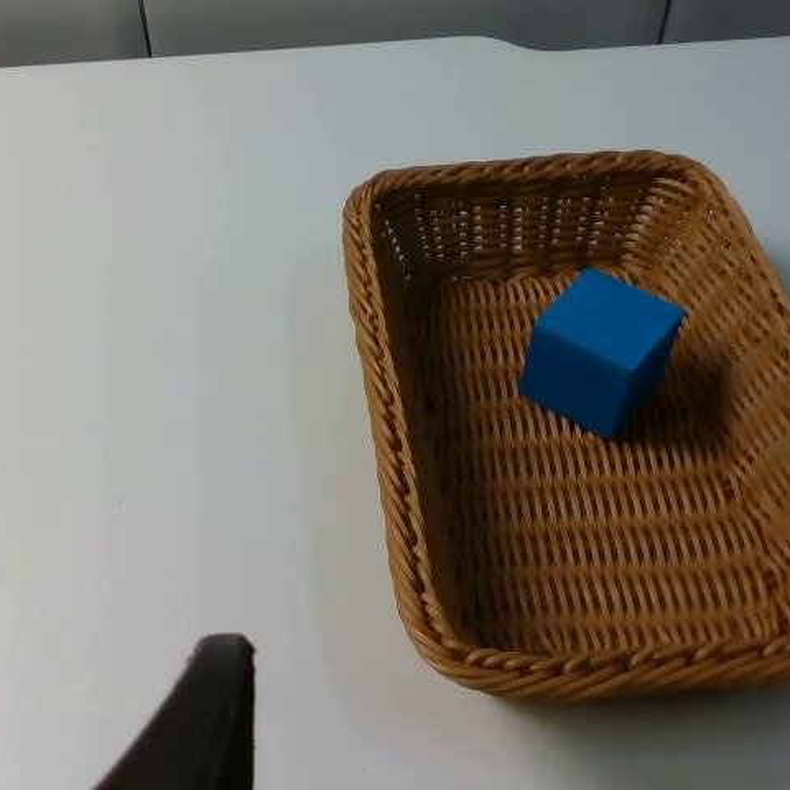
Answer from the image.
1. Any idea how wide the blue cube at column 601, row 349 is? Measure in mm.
63 mm
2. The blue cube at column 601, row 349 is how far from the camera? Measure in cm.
45.9 cm
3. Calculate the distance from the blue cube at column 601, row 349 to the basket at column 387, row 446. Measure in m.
0.113 m
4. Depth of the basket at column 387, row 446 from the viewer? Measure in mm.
428 mm
